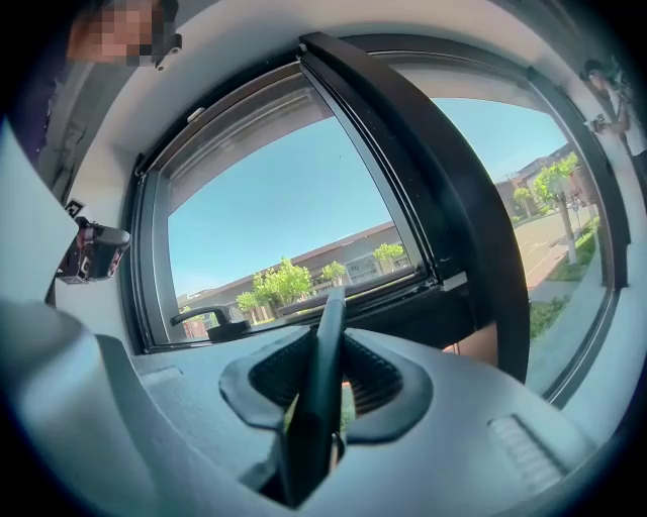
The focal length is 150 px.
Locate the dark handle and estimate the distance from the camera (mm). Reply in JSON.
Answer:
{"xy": [320, 389], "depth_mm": 75}

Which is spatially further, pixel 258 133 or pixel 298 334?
pixel 258 133

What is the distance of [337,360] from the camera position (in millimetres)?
94

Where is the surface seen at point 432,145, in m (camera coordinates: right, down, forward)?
(0.126, -0.134, 0.139)

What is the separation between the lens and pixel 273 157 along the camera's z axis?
361mm

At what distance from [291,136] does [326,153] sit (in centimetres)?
13.1

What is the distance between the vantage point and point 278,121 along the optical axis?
0.373 m

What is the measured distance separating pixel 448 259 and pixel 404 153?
14.4 cm

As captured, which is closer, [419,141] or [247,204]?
[419,141]

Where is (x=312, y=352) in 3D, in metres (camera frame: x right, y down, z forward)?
(-0.010, 0.068, 0.097)

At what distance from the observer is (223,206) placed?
394 mm

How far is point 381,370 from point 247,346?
0.070 m

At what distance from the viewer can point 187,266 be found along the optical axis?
0.424 m

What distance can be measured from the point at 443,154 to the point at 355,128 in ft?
0.540

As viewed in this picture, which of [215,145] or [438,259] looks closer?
[438,259]

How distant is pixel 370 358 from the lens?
7.4 cm

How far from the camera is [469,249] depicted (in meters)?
0.136

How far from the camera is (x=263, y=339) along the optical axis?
3.04 inches
